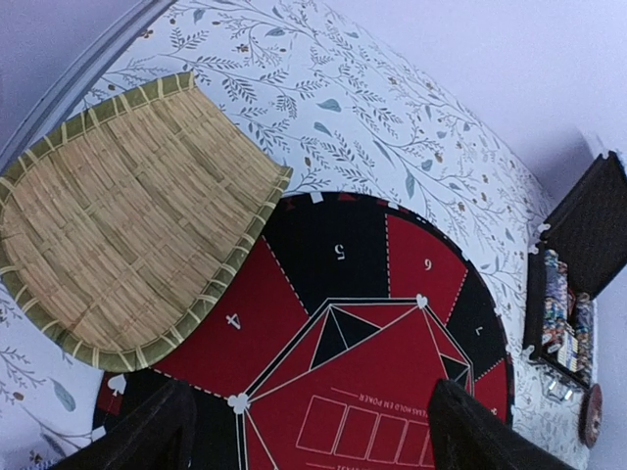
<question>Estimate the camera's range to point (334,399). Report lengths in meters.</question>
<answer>Approx. 0.252 m</answer>
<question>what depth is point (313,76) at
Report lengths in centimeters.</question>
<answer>Approx. 35.6 cm</answer>
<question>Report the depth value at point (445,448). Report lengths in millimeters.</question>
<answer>Approx. 79 mm</answer>
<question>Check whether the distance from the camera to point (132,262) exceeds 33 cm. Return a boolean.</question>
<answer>False</answer>
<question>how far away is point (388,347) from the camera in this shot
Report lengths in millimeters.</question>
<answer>Approx. 293 mm</answer>
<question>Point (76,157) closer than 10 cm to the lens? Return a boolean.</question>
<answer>False</answer>
